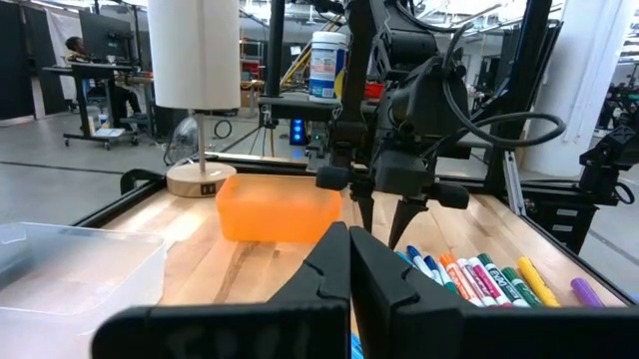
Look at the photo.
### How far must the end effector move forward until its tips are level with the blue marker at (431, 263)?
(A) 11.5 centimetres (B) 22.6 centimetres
(B) 22.6 centimetres

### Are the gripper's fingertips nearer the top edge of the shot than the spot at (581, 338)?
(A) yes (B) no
(A) yes

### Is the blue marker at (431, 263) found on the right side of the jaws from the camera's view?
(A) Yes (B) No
(A) Yes

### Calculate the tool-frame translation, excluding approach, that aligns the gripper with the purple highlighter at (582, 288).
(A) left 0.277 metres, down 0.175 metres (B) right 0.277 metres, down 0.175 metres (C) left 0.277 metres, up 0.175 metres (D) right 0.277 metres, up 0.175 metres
(B) right 0.277 metres, down 0.175 metres

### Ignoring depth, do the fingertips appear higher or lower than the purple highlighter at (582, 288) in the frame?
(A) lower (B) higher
(B) higher

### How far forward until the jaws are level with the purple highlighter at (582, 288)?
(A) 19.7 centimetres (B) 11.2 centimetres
(A) 19.7 centimetres

